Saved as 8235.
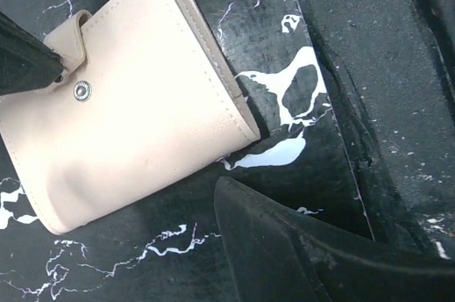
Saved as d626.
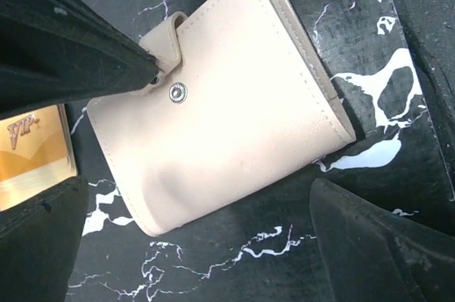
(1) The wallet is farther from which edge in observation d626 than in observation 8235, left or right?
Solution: left
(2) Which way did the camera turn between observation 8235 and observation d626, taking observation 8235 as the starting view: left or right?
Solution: left
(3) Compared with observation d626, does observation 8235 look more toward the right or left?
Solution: right
